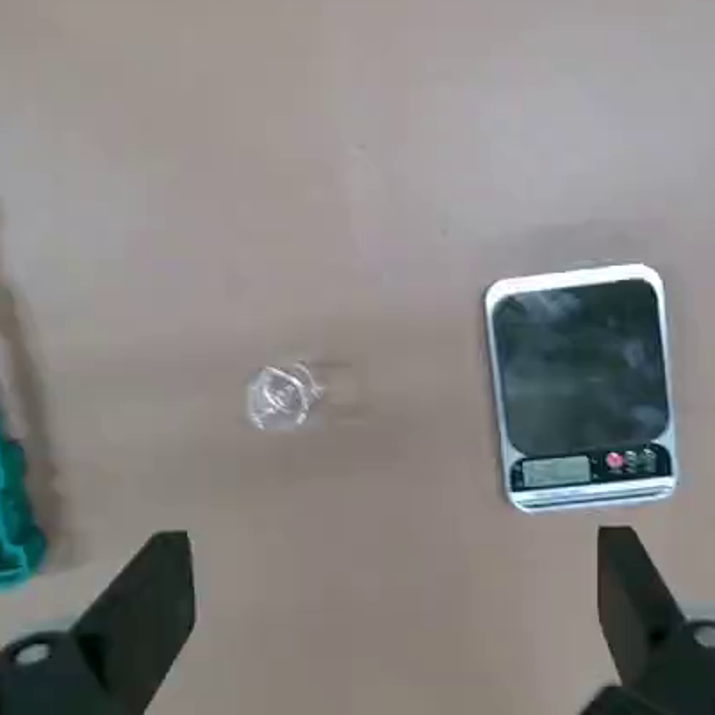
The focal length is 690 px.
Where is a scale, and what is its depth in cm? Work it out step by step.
Pixel: (576, 339)
Edge pixels: (572, 271), (592, 505)
Size in pixels = sqrt((592 - 572)^2 + (505 - 271)^2) = 235 px
True size: about 20.6 cm
Depth = focal length * true size / size in pixels = 690 * 20.6 / 235 = 60.5 cm
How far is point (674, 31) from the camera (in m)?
0.570
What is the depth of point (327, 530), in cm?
62.5
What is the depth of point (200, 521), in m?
0.627
